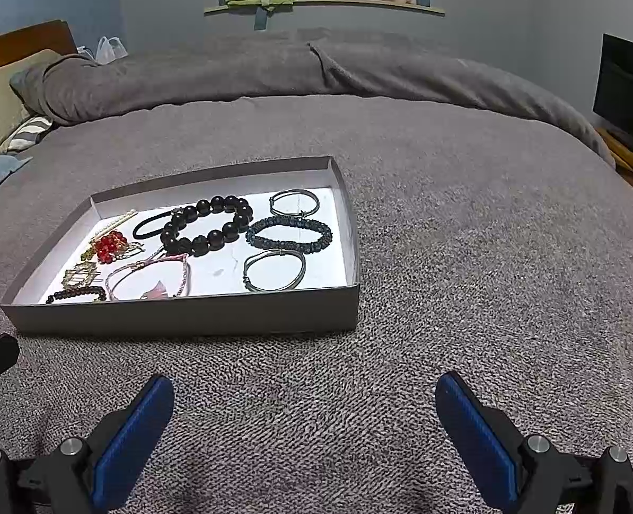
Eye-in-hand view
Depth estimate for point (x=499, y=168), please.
That's 39.4 cm.
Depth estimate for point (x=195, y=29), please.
That's 178.8 cm.
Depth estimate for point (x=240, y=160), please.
That's 41.4 cm.
